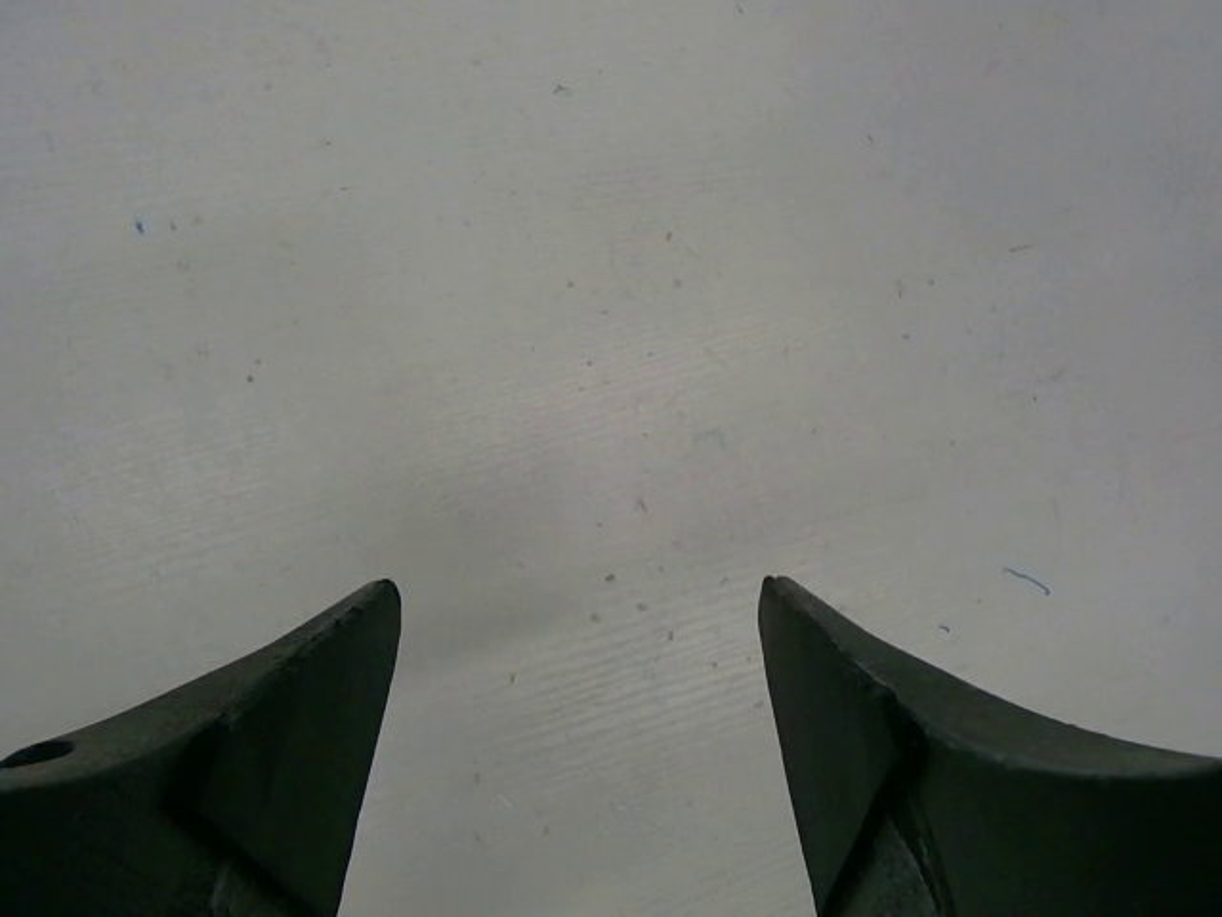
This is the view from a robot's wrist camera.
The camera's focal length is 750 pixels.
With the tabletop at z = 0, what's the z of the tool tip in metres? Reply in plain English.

I'd estimate 0.125 m.

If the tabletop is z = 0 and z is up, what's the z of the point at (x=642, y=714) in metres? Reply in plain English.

Its height is 0.000 m.

